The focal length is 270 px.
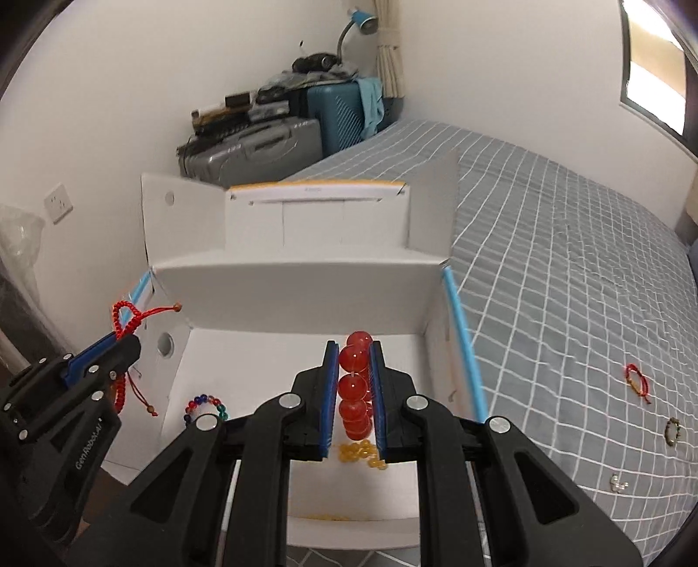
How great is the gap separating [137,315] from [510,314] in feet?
1.442

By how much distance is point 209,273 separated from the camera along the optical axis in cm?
25.9

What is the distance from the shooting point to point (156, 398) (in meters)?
0.238

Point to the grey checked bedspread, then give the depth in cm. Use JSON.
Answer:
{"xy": [567, 262], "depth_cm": 46.1}

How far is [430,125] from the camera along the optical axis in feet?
3.267

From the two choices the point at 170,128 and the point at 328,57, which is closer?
the point at 170,128

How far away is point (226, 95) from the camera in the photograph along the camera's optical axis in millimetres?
683

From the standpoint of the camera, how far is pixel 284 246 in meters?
0.472

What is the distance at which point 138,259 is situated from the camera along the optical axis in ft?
2.263

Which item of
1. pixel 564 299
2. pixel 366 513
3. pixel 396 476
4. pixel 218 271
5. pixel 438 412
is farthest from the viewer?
pixel 564 299

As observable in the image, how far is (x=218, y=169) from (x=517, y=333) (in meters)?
0.742

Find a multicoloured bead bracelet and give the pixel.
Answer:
[205,408]

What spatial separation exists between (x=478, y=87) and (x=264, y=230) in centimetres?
105.6

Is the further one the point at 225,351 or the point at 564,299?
the point at 564,299

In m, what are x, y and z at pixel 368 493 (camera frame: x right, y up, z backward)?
(0.012, -0.204, -0.202)

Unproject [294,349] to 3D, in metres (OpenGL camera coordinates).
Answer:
(-0.077, -0.081, -0.321)

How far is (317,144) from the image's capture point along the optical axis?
841mm

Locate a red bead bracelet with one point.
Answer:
(356, 384)

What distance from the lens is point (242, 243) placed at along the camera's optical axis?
1.547ft

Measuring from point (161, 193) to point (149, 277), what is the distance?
0.373ft
